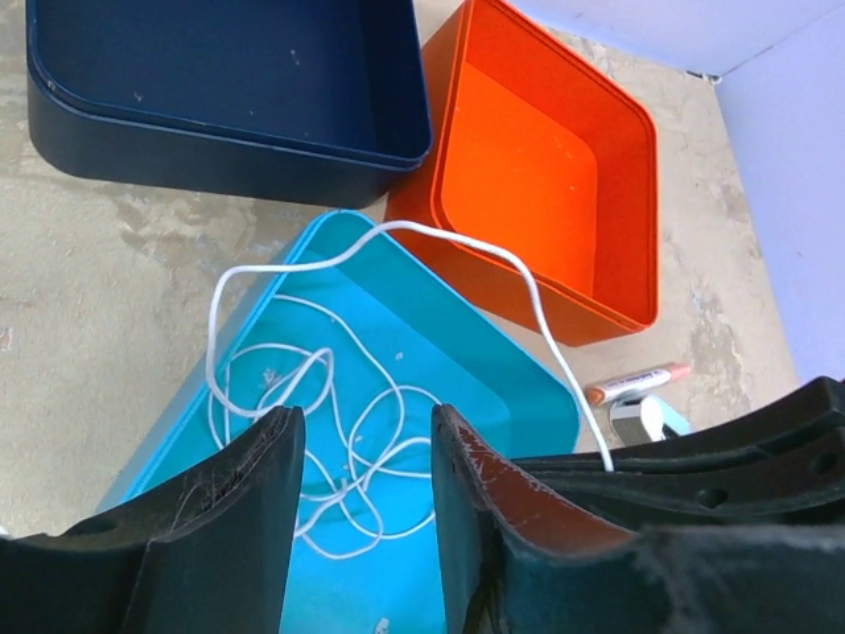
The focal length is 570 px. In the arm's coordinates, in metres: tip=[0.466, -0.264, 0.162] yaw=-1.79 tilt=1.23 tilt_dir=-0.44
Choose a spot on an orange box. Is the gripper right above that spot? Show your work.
Orange box: pixel (536, 178)
Where the gripper would land: (217, 462)
Gap right in the picture ≈ 0.215 m
Gap up in the picture ≈ 0.221 m
Picture right, in the arm's axes = (cos(yaw), sin(yaw)) = (cos(-1.79), sin(-1.79)) = (-0.217, -0.976)
Picture up, in the arm's axes = (-sin(yaw), cos(yaw)) = (0.976, -0.217)
Move = gap right · picture right + gap up · picture up = 0.215 · (-0.217, -0.976) + 0.221 · (0.976, -0.217) = (0.169, -0.258) m
New position = tip + move = (0.466, -0.264) + (0.169, -0.258) = (0.635, -0.522) m
Distance to move = √(0.169² + (-0.258)²) = 0.308 m
Lined up (within 0.02 m)? 0.308 ≥ 0.02, so no
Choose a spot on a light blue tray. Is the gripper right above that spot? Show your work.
Light blue tray: pixel (435, 342)
Where the gripper would land: (217, 462)
Gap right in the picture ≈ 0.119 m
Gap up in the picture ≈ 0.075 m
Picture right, in the arm's axes = (cos(yaw), sin(yaw)) = (cos(-1.79), sin(-1.79)) = (-0.217, -0.976)
Picture up, in the arm's axes = (-sin(yaw), cos(yaw)) = (0.976, -0.217)
Move = gap right · picture right + gap up · picture up = 0.119 · (-0.217, -0.976) + 0.075 · (0.976, -0.217) = (0.047, -0.132) m
New position = tip + move = (0.466, -0.264) + (0.047, -0.132) = (0.513, -0.396) m
Distance to move = √(0.047² + (-0.132)²) = 0.140 m
Lined up (within 0.02 m)? 0.140 ≥ 0.02, so no
